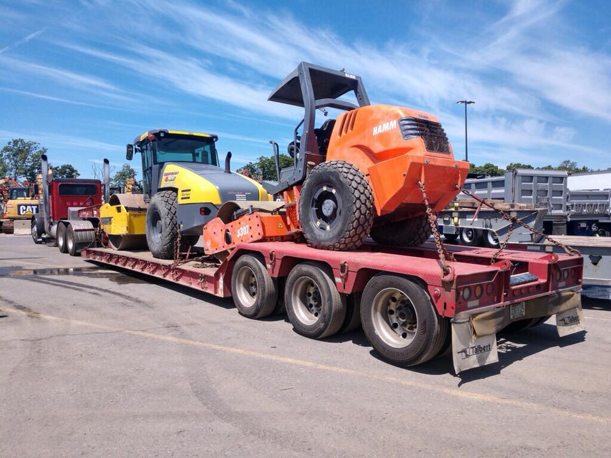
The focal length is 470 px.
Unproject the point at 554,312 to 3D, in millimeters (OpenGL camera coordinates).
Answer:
(2826, -944, -5332)

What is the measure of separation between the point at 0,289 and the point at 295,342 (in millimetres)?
6824

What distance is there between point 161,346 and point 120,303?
2.86m

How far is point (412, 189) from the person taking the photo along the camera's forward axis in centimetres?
545

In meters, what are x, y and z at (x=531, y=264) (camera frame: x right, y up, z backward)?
(2.56, -0.40, -5.32)

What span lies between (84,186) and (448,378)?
55.5 feet

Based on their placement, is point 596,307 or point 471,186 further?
point 471,186

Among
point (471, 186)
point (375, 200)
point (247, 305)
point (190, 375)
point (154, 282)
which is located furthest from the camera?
point (471, 186)

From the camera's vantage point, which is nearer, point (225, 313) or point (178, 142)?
point (225, 313)

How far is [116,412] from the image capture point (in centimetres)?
376

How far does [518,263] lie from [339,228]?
2164 mm

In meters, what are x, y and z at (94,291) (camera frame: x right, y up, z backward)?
(-4.08, -1.20, -9.07)

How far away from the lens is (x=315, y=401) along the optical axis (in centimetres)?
396

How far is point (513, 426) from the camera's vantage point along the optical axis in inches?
138

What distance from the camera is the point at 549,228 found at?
15.6 metres

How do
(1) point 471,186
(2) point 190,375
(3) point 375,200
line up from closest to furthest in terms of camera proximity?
(2) point 190,375 → (3) point 375,200 → (1) point 471,186

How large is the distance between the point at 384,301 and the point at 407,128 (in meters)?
2.05

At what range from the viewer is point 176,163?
9.98 m

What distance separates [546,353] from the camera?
521 centimetres

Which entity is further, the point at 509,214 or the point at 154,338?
the point at 509,214

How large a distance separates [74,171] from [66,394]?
67876 mm

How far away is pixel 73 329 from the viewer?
6.23 metres

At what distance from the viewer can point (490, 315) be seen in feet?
14.4
